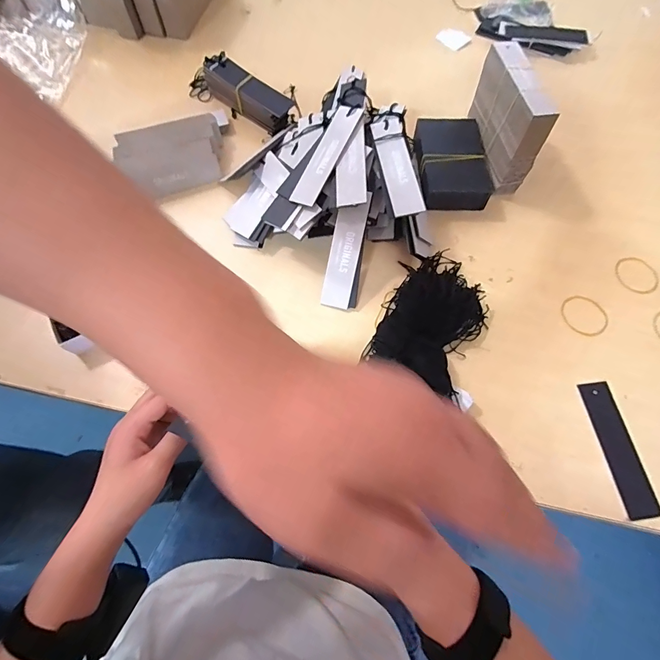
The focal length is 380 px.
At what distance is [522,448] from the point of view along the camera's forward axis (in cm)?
36.3

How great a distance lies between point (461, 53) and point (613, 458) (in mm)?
610

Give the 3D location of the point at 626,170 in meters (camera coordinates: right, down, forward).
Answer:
(0.393, -0.211, 0.500)

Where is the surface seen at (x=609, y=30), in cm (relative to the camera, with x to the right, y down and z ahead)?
(46.9, -50.3, 63.5)

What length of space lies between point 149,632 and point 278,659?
146mm

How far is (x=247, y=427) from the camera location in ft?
0.414

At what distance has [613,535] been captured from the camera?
3.055 feet

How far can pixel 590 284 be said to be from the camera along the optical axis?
435mm

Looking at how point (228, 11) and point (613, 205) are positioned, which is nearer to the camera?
point (613, 205)

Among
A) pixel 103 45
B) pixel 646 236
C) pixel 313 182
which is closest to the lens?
pixel 313 182

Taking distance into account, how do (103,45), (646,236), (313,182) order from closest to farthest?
(313,182) < (646,236) < (103,45)

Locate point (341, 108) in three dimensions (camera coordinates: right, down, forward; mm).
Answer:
(13, -247, 422)

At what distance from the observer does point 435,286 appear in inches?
15.66

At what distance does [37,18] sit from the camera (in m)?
0.572

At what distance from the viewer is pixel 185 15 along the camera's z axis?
1.957 ft

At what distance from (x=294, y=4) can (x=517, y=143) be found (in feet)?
1.626

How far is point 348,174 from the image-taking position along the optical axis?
1.312 ft

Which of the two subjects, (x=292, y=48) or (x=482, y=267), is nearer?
(x=482, y=267)

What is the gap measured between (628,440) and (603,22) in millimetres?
712

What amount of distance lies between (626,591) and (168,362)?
48.81 inches

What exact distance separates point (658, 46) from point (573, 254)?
0.483 meters

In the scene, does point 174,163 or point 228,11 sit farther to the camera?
point 228,11

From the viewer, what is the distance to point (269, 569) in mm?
472
